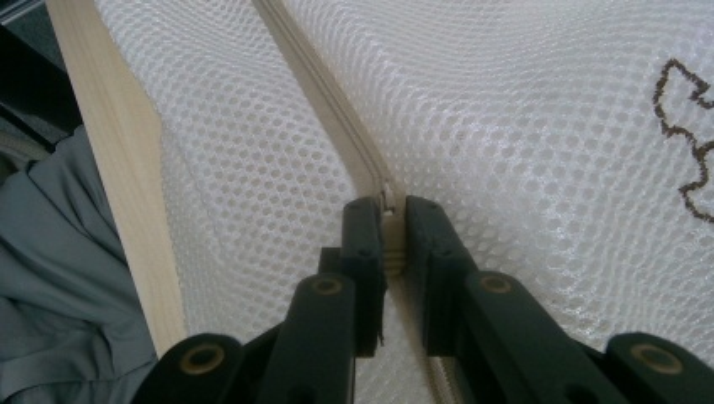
point-to-point distance the zipper near column 325, row 88–the point at column 610, row 140: 8.4 centimetres.
the zipper near column 325, row 88 camera range: 11.4 centimetres.
estimated depth of the point at column 602, row 270: 9.1 centimetres.
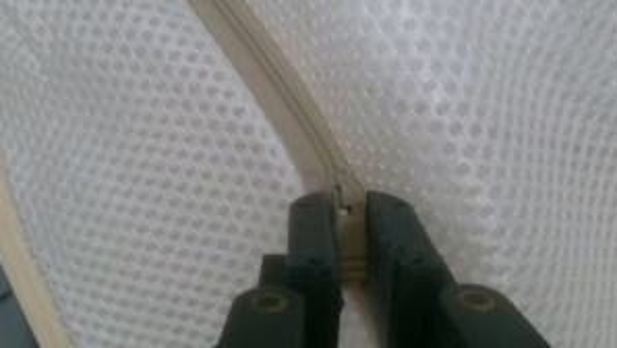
point-to-point distance the zipper near column 344, row 208–the point at column 342, row 162: 1.2 centimetres.
the point at column 421, row 317 camera range: 7.3 centimetres.
estimated depth of the zipper near column 344, row 208: 9.7 centimetres.
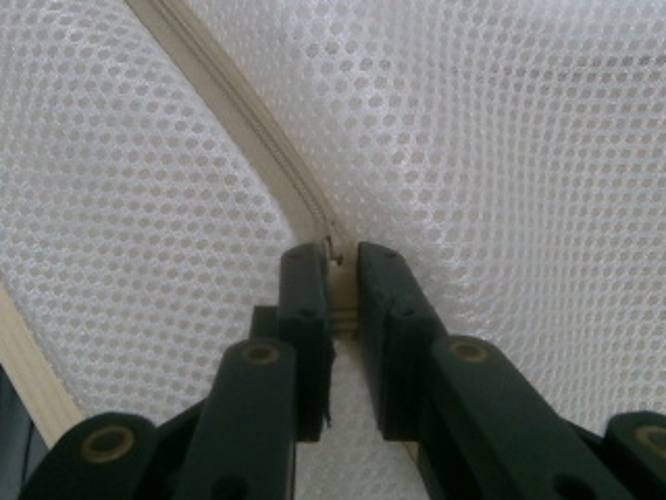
point-to-point distance the point at column 38, row 355–the zipper near column 242, row 115: 12.1 centimetres.
the zipper near column 242, row 115 camera range: 9.9 centimetres.
estimated depth of the point at column 196, row 165: 9.4 centimetres.
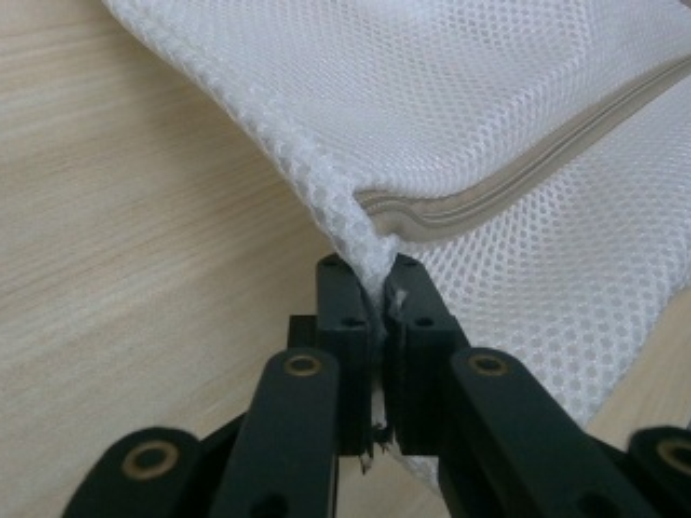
point-to-point distance the point at column 337, row 139–the beige zip near column 543, row 175: 8.6 centimetres.
the point at column 61, row 121 camera range: 13.0 centimetres.
estimated depth of the beige zip near column 543, row 175: 18.1 centimetres.
